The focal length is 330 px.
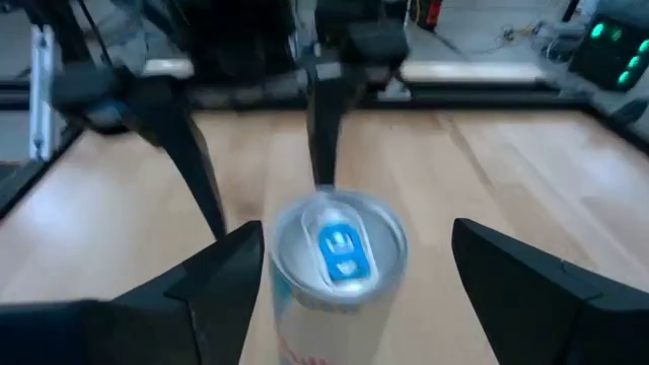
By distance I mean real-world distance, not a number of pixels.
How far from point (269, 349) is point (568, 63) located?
142.91 inches

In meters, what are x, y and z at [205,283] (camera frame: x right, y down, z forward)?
(-0.024, 0.021, 0.067)

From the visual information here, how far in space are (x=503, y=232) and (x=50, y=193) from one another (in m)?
0.441

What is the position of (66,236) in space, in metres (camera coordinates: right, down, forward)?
(-0.223, 0.049, 0.283)

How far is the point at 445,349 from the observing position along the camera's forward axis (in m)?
0.222

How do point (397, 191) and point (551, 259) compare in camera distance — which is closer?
point (551, 259)

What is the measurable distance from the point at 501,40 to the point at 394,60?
3.761 m

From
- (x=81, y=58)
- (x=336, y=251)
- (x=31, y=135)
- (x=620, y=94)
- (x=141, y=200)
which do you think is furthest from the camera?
(x=620, y=94)

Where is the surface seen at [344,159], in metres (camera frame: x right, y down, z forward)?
(0.025, -0.024, 0.384)

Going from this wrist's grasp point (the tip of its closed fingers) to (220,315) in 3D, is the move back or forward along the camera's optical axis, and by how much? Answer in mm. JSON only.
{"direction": "back", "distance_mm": 35}

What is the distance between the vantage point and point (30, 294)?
241 mm

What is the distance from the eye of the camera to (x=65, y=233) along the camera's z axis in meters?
0.285

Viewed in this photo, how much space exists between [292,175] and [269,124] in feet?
0.372

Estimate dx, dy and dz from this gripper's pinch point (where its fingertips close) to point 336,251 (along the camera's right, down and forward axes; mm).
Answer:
(-6, 7, 9)

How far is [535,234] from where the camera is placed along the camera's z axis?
0.305 m

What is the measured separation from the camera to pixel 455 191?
1.142ft

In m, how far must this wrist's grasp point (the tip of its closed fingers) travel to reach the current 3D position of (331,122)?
0.083

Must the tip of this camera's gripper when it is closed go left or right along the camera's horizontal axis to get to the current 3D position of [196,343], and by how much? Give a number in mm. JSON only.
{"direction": "left", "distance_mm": 35}

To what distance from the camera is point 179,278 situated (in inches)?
2.66

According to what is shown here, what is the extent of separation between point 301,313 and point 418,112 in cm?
42.0

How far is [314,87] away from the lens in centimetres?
17.1

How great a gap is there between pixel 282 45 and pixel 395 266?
12.4 cm

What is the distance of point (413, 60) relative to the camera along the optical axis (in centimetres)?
276.8

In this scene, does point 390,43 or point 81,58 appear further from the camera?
point 81,58

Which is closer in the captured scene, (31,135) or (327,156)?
(327,156)

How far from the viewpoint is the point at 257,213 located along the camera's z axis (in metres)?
0.313

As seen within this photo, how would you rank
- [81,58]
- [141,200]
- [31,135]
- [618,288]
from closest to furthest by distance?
1. [618,288]
2. [141,200]
3. [31,135]
4. [81,58]
